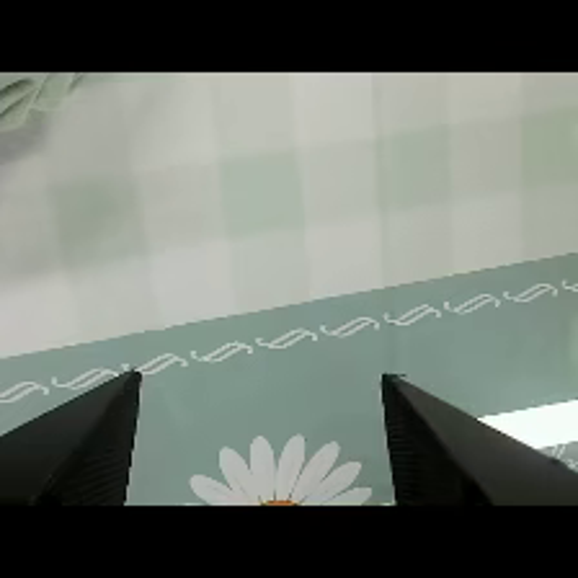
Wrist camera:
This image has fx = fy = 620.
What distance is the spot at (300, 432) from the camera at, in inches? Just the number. 13.4
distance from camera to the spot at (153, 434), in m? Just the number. 0.325
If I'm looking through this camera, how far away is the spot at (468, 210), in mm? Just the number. 321
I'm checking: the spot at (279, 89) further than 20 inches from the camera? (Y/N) N
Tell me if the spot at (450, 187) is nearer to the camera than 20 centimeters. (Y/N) N
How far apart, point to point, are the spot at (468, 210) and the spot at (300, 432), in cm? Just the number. 14.8
